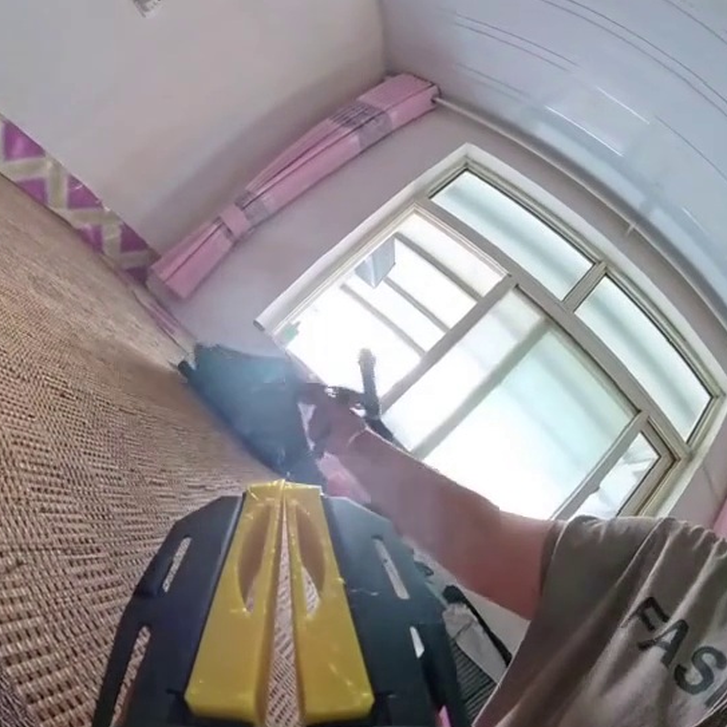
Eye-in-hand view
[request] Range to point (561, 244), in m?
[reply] 3.195
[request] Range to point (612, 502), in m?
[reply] 2.476
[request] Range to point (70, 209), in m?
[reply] 2.090
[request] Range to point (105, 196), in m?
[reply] 2.261
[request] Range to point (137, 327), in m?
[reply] 1.206
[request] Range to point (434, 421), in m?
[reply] 2.763
